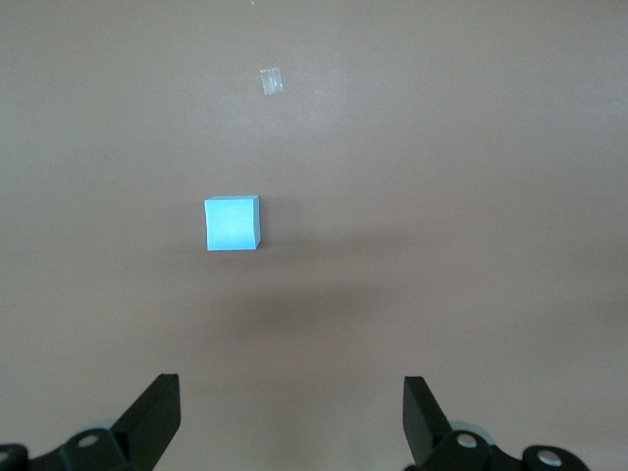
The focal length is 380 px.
In the gripper's forward direction, the gap from the tips to the blue block at (232, 216) measures 0.282 m.
The lateral shift required before the jaws line up with the blue block at (232, 216) is 0.088 m to the left.
